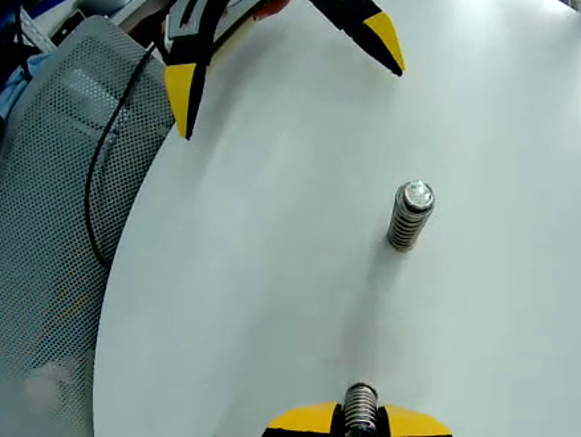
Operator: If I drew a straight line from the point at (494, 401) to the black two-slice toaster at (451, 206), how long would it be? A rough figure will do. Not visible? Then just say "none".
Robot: none
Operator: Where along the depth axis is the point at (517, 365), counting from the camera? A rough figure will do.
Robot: About 10 cm.
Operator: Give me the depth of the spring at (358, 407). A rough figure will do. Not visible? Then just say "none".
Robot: That's 9 cm.
